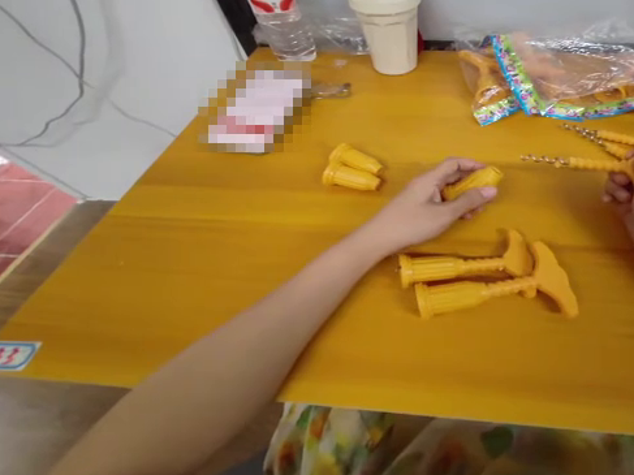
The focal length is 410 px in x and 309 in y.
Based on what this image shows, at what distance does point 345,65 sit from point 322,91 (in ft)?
0.26

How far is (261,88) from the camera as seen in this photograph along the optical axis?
531 mm

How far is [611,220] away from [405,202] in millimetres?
211

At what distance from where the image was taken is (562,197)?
37.0 cm

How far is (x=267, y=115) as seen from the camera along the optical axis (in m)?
0.53

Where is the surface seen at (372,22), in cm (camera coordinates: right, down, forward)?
(5.8, -33.8, 44.3)

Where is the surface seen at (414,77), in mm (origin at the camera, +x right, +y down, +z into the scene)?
(130, -297, 531)

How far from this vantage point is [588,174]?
0.38m

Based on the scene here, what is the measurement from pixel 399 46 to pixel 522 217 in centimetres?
33.6

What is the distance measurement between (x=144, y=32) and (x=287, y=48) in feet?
0.88

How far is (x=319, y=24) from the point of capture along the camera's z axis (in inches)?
22.27

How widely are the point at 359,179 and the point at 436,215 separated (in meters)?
0.12

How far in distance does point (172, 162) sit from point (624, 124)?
0.52 metres

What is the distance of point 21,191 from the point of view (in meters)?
1.99

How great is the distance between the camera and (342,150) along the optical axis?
431 mm

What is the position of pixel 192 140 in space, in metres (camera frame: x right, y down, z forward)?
(-0.143, -0.154, 0.528)

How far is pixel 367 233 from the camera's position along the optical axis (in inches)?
12.69

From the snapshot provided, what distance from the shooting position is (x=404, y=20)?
1.437 ft
